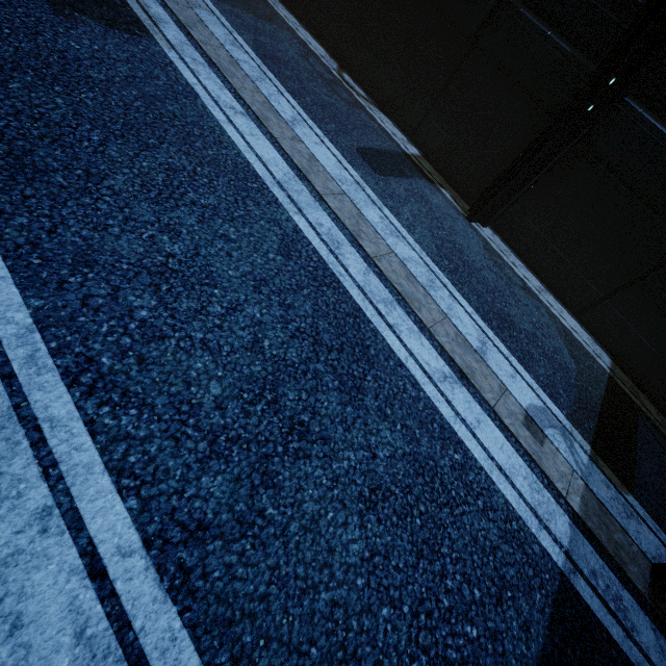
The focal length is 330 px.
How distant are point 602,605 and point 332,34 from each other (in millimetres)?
12905

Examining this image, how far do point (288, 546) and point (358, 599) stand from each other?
1.96 ft

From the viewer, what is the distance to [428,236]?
19.7 feet

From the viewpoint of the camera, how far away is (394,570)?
246 cm

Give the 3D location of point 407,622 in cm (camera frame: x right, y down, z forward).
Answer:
(52, 201, 231)

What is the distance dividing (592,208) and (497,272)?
235 centimetres

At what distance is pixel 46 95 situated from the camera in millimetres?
3334

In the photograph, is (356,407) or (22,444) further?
(356,407)

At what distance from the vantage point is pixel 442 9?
735cm

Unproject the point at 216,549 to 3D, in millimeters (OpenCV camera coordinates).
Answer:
(-700, 1308, 2008)

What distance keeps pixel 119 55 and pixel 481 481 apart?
22.1 feet

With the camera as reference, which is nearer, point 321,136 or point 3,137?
point 3,137

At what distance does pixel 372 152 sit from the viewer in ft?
22.8

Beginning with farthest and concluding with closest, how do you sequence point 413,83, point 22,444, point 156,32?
point 413,83 → point 156,32 → point 22,444

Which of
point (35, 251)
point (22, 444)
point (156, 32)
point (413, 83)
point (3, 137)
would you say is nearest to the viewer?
point (22, 444)

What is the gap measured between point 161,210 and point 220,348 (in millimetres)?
1594

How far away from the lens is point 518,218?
771 centimetres

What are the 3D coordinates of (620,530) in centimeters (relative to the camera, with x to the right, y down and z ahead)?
(349, 239, 404)

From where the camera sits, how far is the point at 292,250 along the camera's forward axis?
391 cm

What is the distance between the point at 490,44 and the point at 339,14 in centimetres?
460

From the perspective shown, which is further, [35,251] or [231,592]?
[35,251]

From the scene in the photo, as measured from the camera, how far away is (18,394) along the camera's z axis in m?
1.95

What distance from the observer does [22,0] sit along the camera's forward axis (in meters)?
3.97
